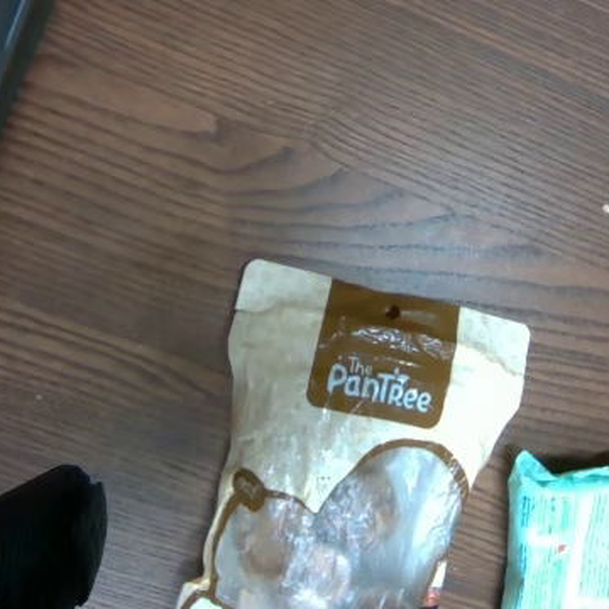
As pictured, is the teal packet to the left or the right of the gripper fingers?
Options: right | left
right
In the image, which vertical direction moves the gripper toward the teal packet?
Options: down | up
down
Left or right: which way does the snack bag @ (x=379, y=374) travel to reach the teal packet in this shot?
Options: left | right
right
On the screen, which way vertically is the teal packet from the snack bag @ (x=379, y=374)? Up or down?
Options: down | up
down
Does pushing the gripper 10 centimetres ahead make its fingertips overshoot the snack bag @ (x=379, y=374)?
Options: Yes | No
No
